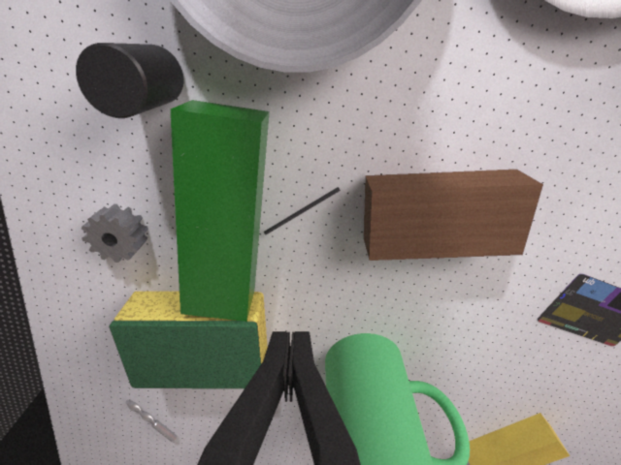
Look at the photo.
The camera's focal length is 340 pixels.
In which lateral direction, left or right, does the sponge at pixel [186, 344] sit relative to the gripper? Left
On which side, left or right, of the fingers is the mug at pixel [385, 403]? Right
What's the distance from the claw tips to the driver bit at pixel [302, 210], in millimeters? ~115 millimeters
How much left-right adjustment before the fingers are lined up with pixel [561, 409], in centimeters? Right 26.6 centimeters
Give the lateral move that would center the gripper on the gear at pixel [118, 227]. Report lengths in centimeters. Left 12.4 centimeters
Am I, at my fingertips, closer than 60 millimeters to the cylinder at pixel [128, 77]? Nope
